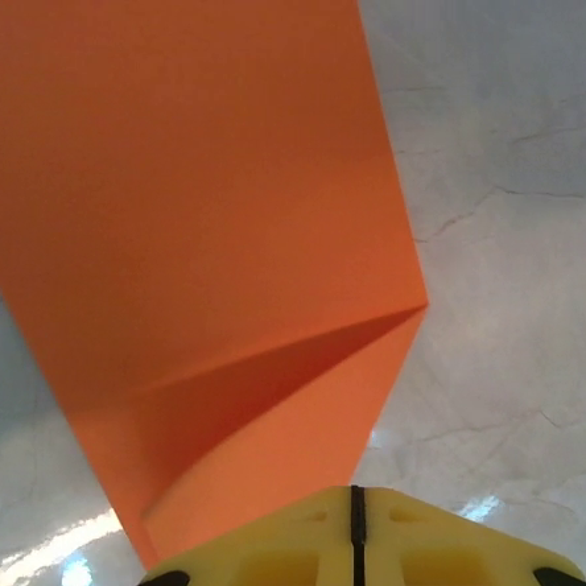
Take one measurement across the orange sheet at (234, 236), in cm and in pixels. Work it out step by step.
Real size ~ 10.2 cm
Endpoints: (2, 292), (400, 197)
Apparent size = sqrt((400 - 2)**2 + (292 - 197)**2) = 409 px
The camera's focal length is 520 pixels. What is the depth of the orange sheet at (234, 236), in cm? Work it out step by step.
Depth = focal length * real size / apparent size = 520 * 10.2 / 409 = 13.0 cm
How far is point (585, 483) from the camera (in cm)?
22.3
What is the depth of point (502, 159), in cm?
16.9
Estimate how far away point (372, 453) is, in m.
0.162
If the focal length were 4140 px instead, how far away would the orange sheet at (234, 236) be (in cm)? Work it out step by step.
Depth = focal length * real size / apparent size = 4140 * 10.2 / 409 = 103.2 cm
